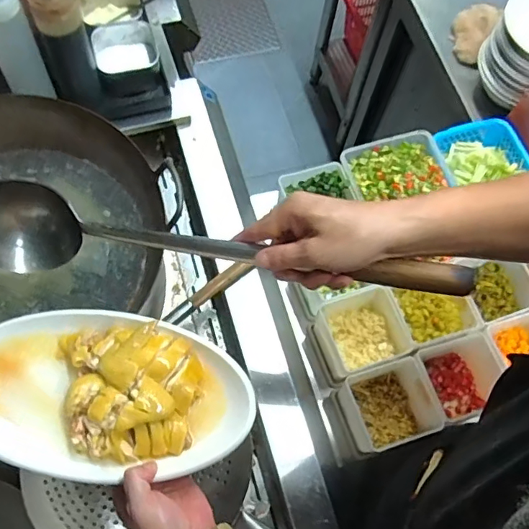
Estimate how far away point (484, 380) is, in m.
0.740
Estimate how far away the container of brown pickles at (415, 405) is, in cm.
75.4
